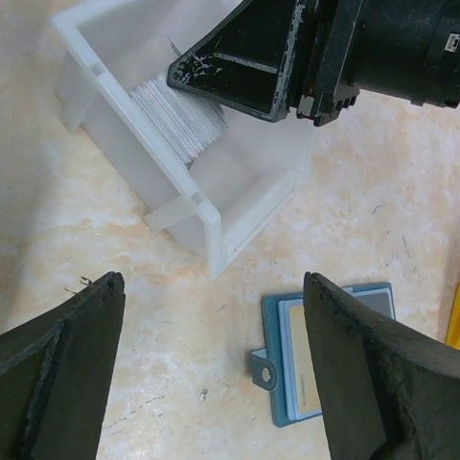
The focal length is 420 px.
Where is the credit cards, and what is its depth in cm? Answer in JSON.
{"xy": [178, 115], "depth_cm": 24.9}
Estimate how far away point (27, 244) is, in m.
0.264
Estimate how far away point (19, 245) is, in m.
0.261
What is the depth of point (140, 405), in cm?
28.1
